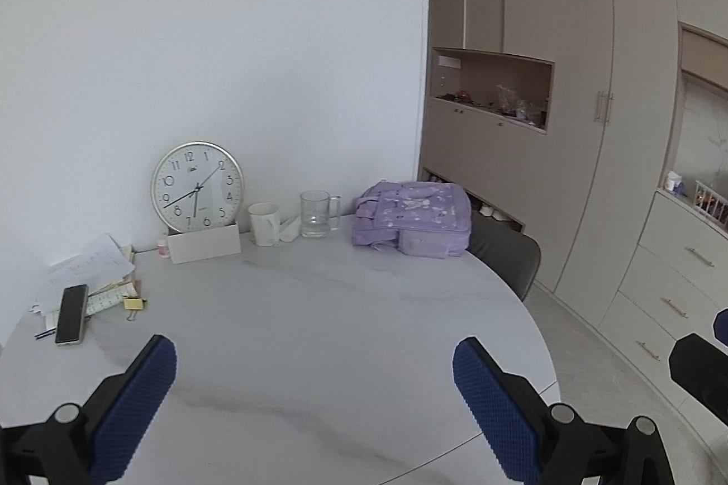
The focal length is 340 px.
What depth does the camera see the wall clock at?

0.862 m

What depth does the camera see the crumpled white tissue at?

0.967 m

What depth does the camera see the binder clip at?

0.696 m

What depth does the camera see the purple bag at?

0.894 m

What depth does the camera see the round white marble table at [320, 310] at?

0.725 m

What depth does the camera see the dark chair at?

0.825 m

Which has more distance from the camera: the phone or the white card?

The white card

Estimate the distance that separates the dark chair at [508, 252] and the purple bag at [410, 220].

0.289 m

